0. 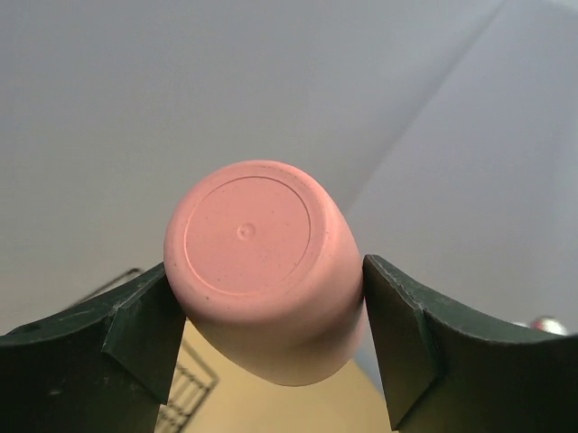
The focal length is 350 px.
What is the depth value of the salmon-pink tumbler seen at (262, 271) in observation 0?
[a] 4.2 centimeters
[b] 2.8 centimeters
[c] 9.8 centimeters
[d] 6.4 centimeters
[c]
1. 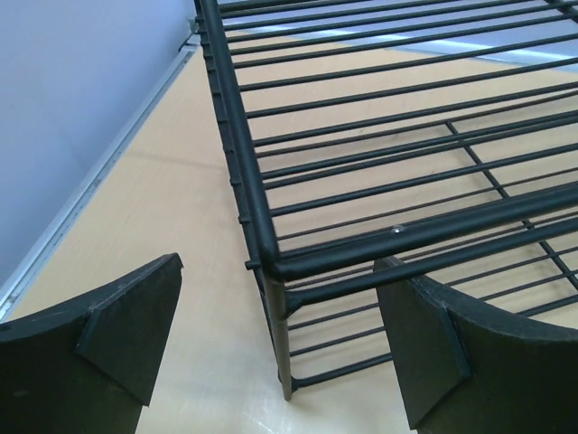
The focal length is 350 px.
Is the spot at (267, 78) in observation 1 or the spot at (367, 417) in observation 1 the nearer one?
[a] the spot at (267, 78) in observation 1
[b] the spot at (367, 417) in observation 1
[b]
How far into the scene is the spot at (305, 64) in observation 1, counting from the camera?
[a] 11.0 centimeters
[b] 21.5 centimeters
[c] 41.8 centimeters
[c]
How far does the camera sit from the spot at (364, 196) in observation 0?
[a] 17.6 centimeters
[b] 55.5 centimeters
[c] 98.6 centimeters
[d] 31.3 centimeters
[c]
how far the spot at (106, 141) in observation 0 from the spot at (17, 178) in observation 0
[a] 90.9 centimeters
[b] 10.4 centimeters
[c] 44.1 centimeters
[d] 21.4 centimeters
[b]
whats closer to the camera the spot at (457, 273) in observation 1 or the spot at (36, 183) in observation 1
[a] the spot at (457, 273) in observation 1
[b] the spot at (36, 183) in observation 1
[a]
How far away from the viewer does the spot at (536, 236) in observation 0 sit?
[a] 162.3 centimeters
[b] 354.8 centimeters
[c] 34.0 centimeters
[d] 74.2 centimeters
[d]
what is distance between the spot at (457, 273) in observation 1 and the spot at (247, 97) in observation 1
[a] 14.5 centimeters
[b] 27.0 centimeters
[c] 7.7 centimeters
[b]
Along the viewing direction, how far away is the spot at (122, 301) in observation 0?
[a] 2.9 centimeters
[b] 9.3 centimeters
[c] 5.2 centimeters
[b]
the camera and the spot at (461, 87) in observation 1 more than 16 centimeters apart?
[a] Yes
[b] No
[a]
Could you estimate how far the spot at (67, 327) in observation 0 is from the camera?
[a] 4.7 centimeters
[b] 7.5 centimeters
[b]
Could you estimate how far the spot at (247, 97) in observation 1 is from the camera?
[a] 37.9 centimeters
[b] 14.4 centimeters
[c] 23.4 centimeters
[a]
